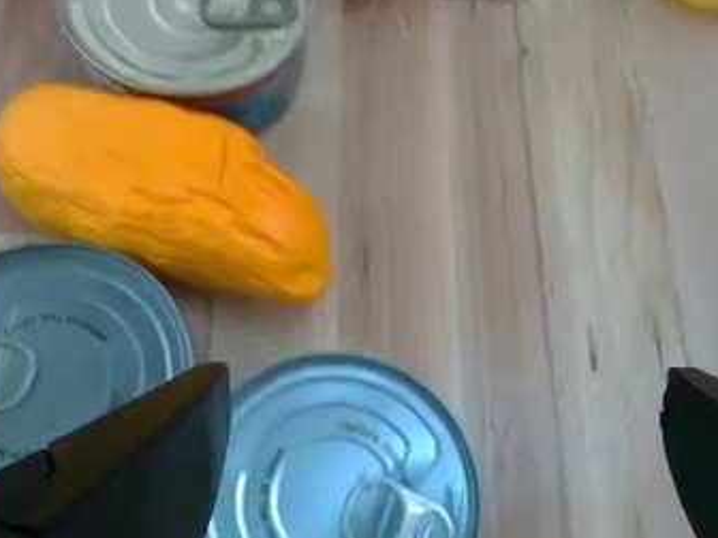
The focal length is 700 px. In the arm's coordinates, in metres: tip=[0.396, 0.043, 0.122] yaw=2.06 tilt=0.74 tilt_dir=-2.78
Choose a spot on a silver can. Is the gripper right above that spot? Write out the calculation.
Silver can: pixel (336, 504)
Spot straight below the gripper: (374, 465)
Offset right in the picture ≈ -0.011 m
Offset up in the picture ≈ -0.011 m
Picture right, in the arm's axes = (cos(yaw), sin(yaw)) = (cos(2.06), sin(2.06)) = (-0.470, 0.883)
Picture up, in the arm's axes = (-sin(yaw), cos(yaw)) = (-0.883, -0.470)
Move = offset right × picture right + offset up × picture up = -0.011 × (-0.470, 0.883) + (-0.011) × (-0.883, -0.470) = (0.015, -0.005) m
New position = tip + move = (0.396, 0.043) + (0.015, -0.005) = (0.411, 0.038) m
Length of the move = √(0.015² + (-0.005)²) = 0.016 m
Lined up (within 0.02 m)? 0.016 < 0.02, so yes
